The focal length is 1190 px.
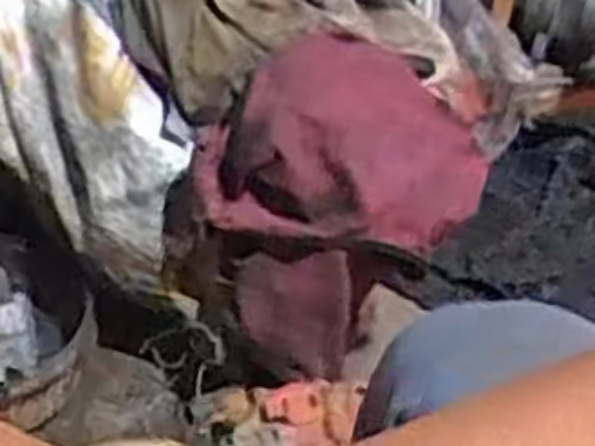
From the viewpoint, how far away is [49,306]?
1.052 meters

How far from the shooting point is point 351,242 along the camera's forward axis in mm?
911

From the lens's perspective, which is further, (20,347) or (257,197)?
(257,197)

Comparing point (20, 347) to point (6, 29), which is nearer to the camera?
point (20, 347)

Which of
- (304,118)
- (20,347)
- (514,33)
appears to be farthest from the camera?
(514,33)

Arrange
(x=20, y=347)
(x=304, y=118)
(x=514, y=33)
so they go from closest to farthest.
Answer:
1. (x=20, y=347)
2. (x=304, y=118)
3. (x=514, y=33)

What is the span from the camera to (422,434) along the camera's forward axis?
35.1 centimetres

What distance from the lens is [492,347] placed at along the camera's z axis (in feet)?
1.526

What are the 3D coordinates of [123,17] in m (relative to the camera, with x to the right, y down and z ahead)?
(-0.138, -0.163, 0.955)

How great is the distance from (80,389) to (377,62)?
1.191ft

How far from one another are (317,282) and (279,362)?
0.086 m

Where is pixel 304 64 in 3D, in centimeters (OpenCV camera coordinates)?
(0.5, -11.9, 90.5)

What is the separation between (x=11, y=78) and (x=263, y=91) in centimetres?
22.8

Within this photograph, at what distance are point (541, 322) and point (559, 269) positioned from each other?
77.8 cm

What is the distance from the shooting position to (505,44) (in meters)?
1.276

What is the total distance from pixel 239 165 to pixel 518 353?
46.9cm

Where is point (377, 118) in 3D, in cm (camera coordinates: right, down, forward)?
(6.1, -8.0, 92.5)

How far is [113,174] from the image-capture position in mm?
962

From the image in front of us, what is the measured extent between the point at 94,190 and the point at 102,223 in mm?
28

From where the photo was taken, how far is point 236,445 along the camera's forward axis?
88.6cm

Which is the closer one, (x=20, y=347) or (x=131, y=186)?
(x=20, y=347)

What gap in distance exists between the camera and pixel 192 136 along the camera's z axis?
37.15 inches

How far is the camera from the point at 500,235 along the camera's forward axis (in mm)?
1215
